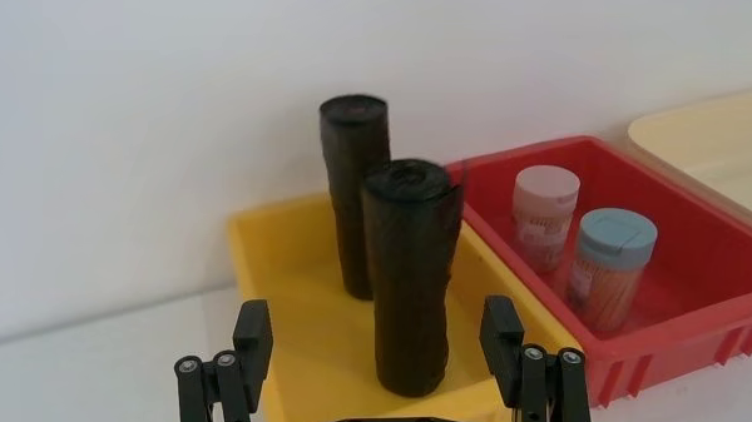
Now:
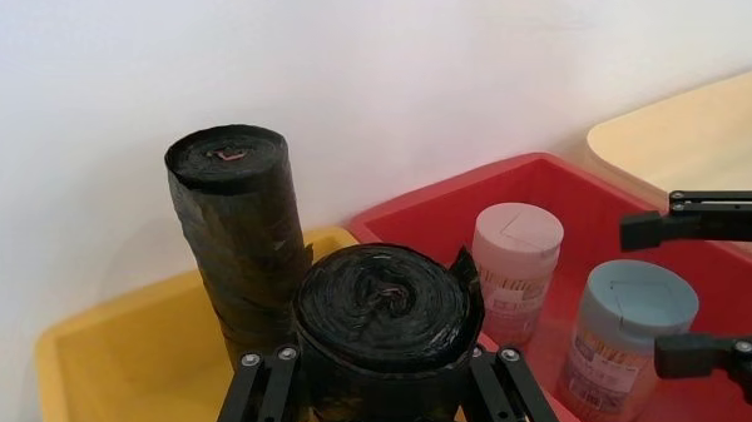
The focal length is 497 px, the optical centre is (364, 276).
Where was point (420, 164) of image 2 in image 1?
[487, 135]
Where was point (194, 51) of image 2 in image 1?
[341, 48]
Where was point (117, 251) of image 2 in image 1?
[277, 171]
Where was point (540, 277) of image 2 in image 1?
[558, 217]
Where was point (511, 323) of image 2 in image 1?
[537, 253]
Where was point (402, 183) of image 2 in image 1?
[472, 148]
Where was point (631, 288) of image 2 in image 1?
[612, 222]
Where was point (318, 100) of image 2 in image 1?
[416, 83]
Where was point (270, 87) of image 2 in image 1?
[384, 72]
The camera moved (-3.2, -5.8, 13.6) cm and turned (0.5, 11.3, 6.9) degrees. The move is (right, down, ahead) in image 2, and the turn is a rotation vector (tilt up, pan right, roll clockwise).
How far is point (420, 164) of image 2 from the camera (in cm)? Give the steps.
Same point in image 1: (487, 135)
Lens distortion: small
Corrected for the turn = (487, 135) rotated by (-0.5, -11.3, -6.9) degrees = (370, 136)
Shift in x = 370 - 420 = -50 px
Pixels from centre = 370 - 364 = 6 px
Depth = (focal length * move right - pixels from centre * move ahead) / shift = (497 * (-3.2) - 6 * 13.6) / (-50) = (-1590.4 - 81.6) / (-50) = -1672 / (-50) = 33.4 cm
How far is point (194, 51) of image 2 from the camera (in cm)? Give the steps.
Same point in image 1: (341, 48)
Lens distortion: small
Corrected for the turn = (341, 48) rotated by (-0.5, -11.3, -6.9) degrees = (213, 56)
Shift in x = 213 - 194 = 19 px
Pixels from centre = 213 - 364 = -151 px
Depth = (focal length * move right - pixels from centre * move ahead) / shift = (497 * (-3.2) - (-151) * 13.6) / 19 = (-1590.4 - (-2053.6)) / 19 = 463.2 / 19 = 24.4 cm
